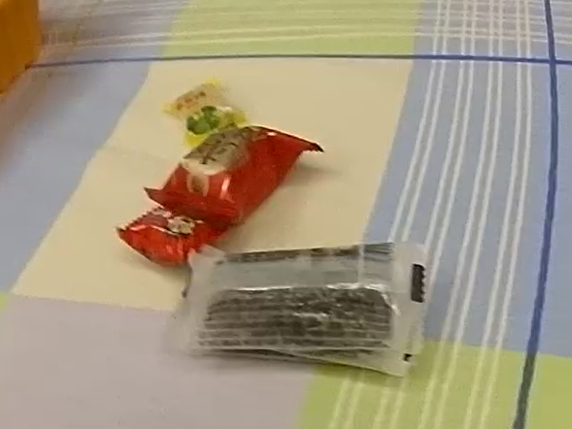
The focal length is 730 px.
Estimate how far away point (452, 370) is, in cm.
24.0
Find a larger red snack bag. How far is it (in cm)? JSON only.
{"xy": [235, 167], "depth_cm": 28.8}
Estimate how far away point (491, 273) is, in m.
0.259
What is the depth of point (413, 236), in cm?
27.9
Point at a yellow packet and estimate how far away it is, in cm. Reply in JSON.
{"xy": [203, 106], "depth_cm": 34.7}
